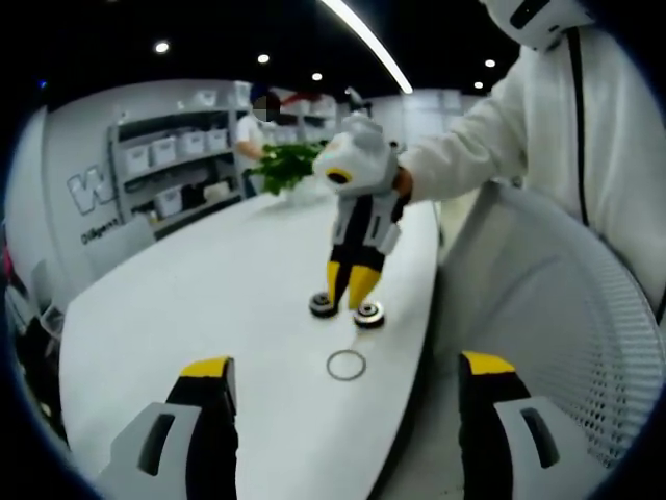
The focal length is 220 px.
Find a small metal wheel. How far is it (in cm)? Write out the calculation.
Pixel: (323, 307)
Endpoints: (314, 296), (329, 317)
Span in pixels = sqrt((329 - 314)^2 + (317 - 296)^2) = 26 px
Actual span: about 3.8 cm
Distance from the camera = focal length * actual span / span in pixels = 220 * 3.8 / 26 = 32.2 cm
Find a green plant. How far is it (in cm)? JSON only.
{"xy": [285, 164], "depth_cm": 84.0}
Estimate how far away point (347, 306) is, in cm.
32.6
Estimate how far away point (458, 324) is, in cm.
24.7
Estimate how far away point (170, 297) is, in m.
0.38
